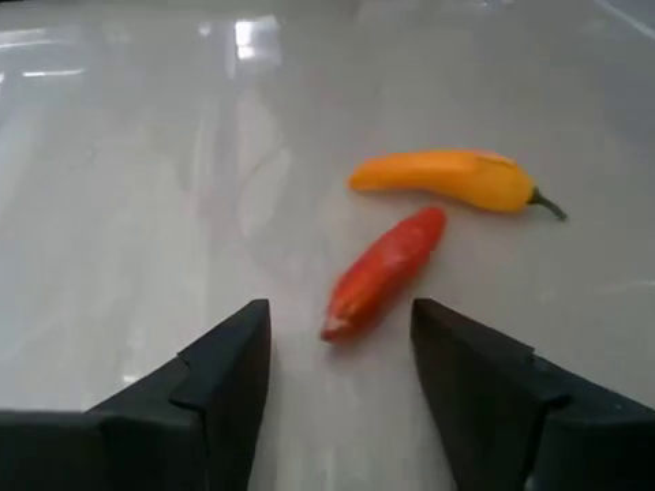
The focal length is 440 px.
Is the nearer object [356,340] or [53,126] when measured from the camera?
[356,340]

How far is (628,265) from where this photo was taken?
12.8cm

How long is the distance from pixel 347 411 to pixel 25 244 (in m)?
0.110

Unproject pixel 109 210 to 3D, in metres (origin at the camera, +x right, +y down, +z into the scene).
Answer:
(-0.071, -0.011, 0.140)

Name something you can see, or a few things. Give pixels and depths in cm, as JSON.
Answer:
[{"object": "slim red chili", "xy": [384, 270], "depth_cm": 11.4}, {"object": "orange chili", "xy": [449, 180], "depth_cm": 13.4}]

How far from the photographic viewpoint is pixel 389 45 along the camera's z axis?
7.84 inches

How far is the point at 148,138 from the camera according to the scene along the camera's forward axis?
6.34 inches

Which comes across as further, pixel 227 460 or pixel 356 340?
pixel 356 340

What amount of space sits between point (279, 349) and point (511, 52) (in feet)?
0.541

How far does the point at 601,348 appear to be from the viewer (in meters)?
0.113

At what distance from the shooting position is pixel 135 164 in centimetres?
15.3

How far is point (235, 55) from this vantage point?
195 mm

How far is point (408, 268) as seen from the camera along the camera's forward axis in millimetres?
117

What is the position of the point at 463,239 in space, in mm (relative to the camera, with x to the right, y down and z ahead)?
(40, -2, 134)

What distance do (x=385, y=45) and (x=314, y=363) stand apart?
15.1cm

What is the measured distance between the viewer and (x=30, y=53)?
0.644ft

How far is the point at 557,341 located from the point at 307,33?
16.8cm

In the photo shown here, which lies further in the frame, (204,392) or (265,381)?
(265,381)
